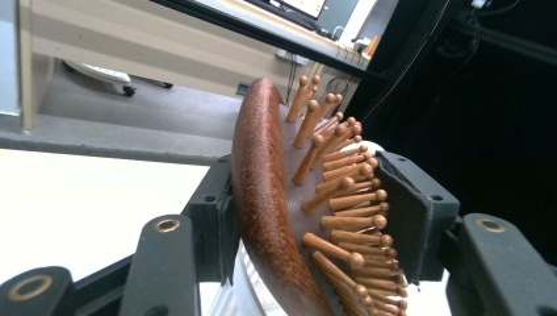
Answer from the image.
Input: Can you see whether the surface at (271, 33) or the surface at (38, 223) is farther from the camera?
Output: It would be the surface at (271, 33).
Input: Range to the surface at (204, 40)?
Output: It's roughly 1.183 metres from the lens.
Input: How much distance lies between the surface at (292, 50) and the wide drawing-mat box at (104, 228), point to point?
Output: This image doesn't seem to have a wide drawing-mat box in it.
